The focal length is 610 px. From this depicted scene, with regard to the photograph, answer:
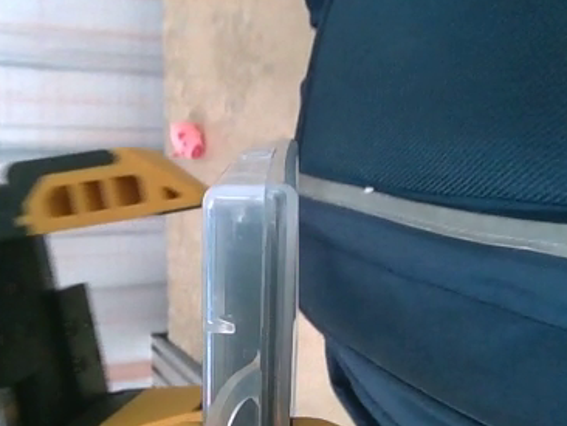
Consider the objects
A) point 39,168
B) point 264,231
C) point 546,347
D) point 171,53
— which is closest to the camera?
point 264,231

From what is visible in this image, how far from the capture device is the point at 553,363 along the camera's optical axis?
15.8cm

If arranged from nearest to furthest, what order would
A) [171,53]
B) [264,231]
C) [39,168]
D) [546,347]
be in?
[264,231] → [546,347] → [39,168] → [171,53]

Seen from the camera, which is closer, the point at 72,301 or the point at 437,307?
the point at 437,307

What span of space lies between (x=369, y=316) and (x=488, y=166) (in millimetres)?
74

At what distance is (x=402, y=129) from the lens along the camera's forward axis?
0.709 feet

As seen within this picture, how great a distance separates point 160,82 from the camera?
0.799m

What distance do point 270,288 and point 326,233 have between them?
7.02 inches

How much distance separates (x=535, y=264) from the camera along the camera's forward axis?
0.532 ft

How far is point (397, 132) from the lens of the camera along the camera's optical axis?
218 mm

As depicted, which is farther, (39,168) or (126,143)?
(126,143)

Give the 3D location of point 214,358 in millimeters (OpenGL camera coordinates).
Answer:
(-8, -18, -73)

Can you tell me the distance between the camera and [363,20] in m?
0.241

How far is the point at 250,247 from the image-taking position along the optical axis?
71 millimetres

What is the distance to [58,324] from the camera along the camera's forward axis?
246 millimetres

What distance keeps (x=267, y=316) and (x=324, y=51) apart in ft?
0.712

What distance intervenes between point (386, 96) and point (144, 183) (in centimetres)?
9.2

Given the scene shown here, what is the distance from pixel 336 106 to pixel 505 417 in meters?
0.138

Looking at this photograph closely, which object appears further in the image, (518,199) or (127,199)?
(127,199)

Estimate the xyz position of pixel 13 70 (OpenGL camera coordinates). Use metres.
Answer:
(-0.321, 0.169, -0.709)

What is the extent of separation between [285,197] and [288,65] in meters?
0.426

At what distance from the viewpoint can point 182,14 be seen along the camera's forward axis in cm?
68.5

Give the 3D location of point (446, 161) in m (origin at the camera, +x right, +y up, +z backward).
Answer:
(0.051, 0.016, -0.194)
